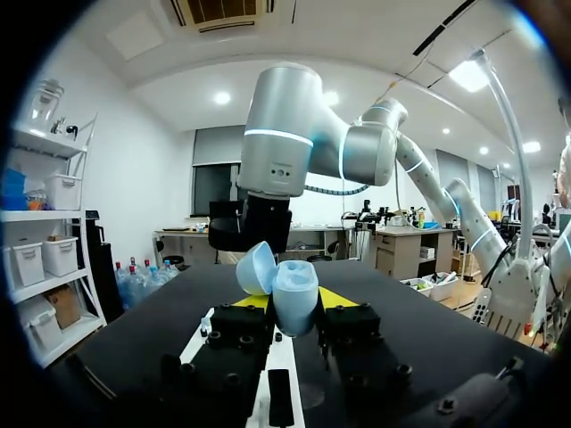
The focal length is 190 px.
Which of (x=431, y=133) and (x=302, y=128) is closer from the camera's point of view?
(x=302, y=128)

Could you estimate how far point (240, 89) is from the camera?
1.816 meters

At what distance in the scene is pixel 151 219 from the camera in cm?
203.5

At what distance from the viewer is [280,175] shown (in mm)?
222

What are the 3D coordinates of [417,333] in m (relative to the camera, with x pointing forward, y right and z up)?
(0.218, 0.203, -0.191)

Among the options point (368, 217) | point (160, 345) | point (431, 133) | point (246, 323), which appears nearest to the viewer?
point (246, 323)

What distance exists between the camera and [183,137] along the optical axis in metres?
2.765

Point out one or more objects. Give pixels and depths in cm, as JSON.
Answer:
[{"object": "open earbud case", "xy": [295, 288], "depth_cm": 9.6}]

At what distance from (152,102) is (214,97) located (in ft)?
2.936

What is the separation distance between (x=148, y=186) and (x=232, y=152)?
4.960ft

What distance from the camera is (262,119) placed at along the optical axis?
20.4cm

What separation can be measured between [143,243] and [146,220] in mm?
318

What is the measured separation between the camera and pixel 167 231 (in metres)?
2.128

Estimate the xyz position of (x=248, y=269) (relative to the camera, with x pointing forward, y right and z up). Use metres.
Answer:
(0.101, -0.026, -0.029)

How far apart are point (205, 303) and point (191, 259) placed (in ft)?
8.920

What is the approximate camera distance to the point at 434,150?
2979 mm

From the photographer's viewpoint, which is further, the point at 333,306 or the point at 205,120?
the point at 205,120

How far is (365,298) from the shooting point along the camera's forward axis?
1.269ft
